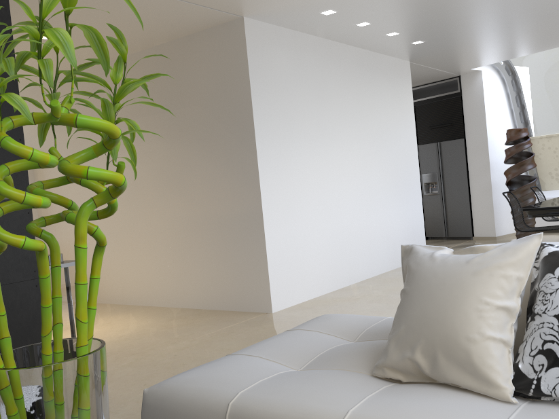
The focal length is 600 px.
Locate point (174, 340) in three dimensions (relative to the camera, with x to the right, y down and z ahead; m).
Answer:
(-0.90, 1.12, 5.14)

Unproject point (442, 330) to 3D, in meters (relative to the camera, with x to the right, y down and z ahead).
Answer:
(0.54, 0.40, 1.99)

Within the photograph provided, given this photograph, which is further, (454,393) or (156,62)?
(156,62)

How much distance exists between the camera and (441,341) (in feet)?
6.50

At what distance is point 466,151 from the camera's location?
10.7 m

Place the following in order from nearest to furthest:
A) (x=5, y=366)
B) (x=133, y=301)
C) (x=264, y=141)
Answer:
1. (x=5, y=366)
2. (x=264, y=141)
3. (x=133, y=301)

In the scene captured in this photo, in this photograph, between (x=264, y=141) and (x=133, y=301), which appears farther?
(x=133, y=301)

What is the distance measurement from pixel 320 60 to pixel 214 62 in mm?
1403

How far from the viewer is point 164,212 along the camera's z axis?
6.72 m

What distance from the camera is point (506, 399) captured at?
5.99ft

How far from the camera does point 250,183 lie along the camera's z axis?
595cm

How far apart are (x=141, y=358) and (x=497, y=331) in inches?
131

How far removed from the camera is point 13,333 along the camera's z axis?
3355mm

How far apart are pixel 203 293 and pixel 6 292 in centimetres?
323

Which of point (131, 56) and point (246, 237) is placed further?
point (131, 56)

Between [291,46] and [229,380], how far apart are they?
481 cm

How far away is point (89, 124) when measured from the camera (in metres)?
0.94

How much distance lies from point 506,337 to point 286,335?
1232 mm

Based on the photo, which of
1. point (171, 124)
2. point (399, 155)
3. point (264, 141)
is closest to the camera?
point (264, 141)

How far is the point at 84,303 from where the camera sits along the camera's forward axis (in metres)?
1.02

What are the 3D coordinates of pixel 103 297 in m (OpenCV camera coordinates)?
(-2.20, 1.11, 7.50)

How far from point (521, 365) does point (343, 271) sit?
5.15m

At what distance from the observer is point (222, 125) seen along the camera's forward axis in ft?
20.0
